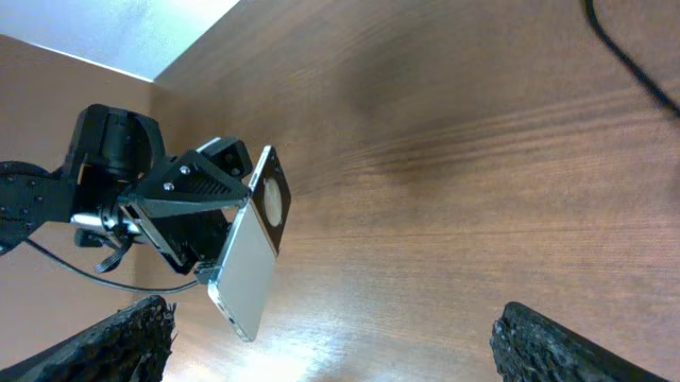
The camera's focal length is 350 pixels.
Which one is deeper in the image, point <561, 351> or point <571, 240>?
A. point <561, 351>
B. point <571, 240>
B
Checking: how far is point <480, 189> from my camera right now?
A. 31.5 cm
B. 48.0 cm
A
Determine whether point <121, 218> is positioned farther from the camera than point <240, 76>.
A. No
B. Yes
A
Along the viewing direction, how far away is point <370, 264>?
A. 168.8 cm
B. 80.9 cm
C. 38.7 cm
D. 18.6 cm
C
